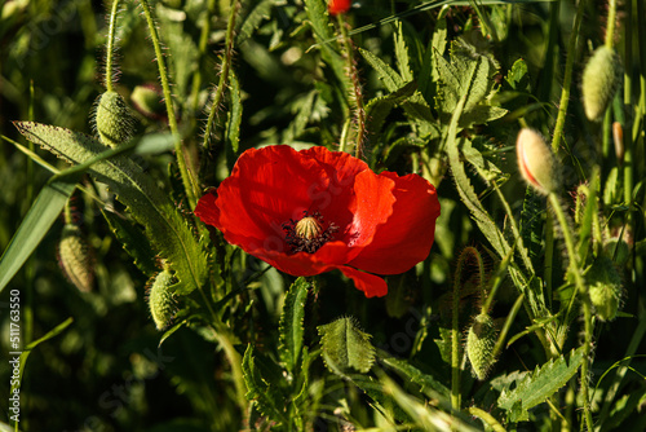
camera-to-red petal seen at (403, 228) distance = 0.272 m
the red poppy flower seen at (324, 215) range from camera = 0.297 m
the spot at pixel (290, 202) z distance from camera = 0.297 m
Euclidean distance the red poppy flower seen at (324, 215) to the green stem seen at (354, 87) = 0.039 m
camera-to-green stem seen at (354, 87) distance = 0.284 m
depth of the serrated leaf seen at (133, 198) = 0.270 m
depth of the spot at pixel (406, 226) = 0.272 m
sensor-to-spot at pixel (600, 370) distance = 0.286 m
